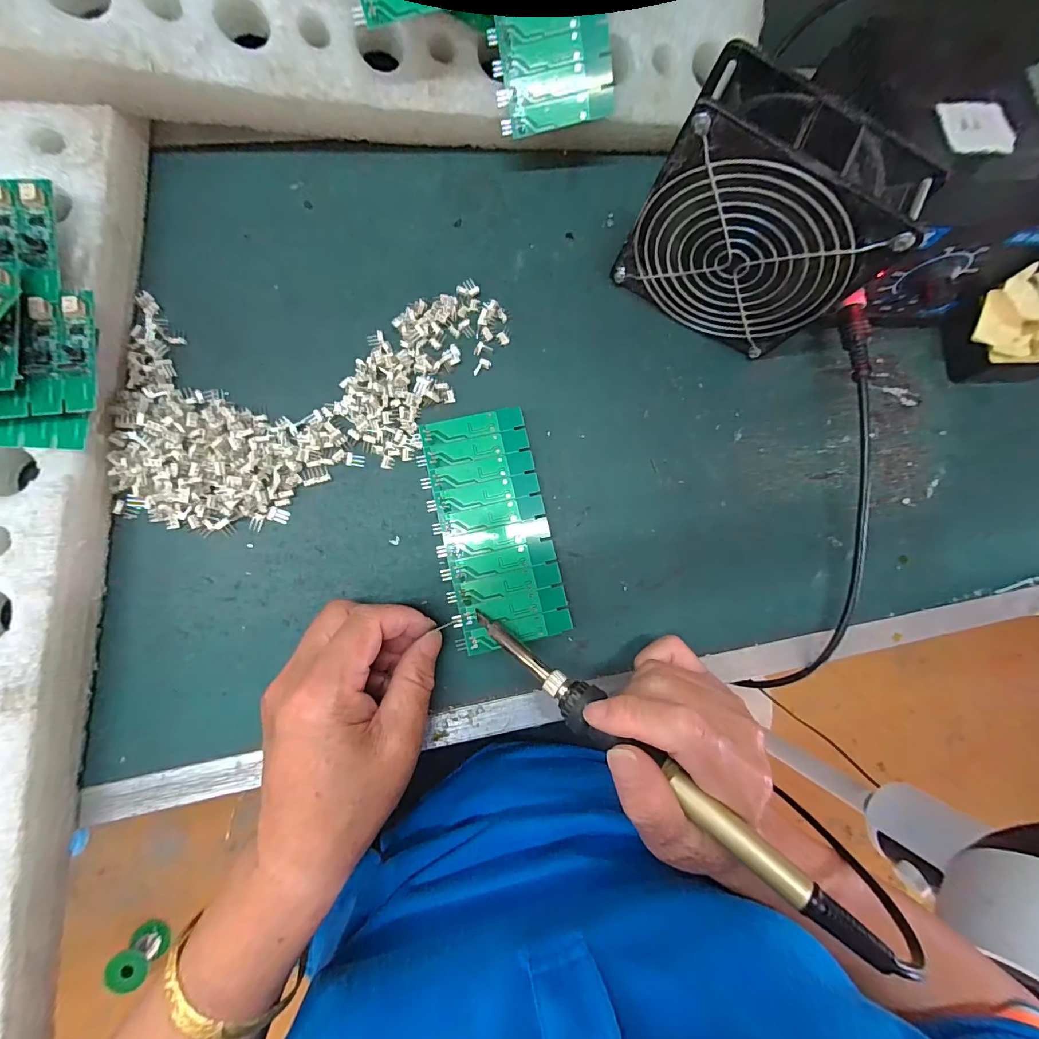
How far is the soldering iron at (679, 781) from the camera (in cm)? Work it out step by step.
Edge pixels: (476, 622), (923, 957)
Physical span across the line of sight ≈ 25.4 cm
Apparent span = √((923 − 476)² + (957 − 622)²) = 559 px
Focal length ≈ 450 px
Distance = focal length × physical span / apparent span = 450 × 25.4 / 559 = 20.4 cm
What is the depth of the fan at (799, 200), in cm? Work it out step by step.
Edge pixels: (842, 99), (718, 341)
Physical span across the line of sight ≈ 15.3 cm
Apparent span = √((842 − 718)² + (341 − 99)²) = 272 px
Distance = focal length × physical span / apparent span = 450 × 15.3 / 272 = 25.3 cm
